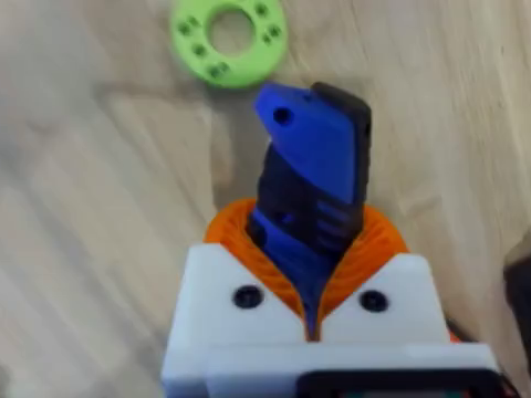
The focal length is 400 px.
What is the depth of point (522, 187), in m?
0.44
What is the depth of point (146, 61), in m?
0.32
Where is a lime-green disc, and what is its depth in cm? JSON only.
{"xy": [239, 71], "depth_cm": 32.0}
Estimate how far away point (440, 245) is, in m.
0.43
